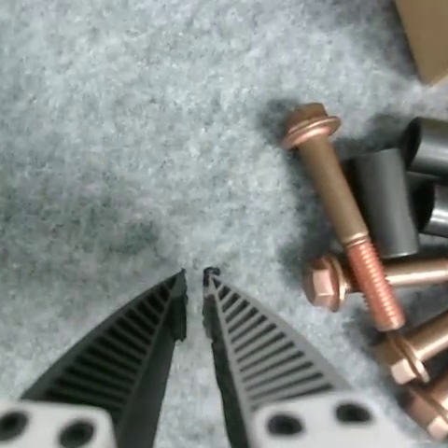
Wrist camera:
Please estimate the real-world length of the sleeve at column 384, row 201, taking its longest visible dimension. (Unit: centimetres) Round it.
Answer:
3 centimetres
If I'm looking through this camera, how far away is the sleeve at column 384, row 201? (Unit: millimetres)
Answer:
135 millimetres
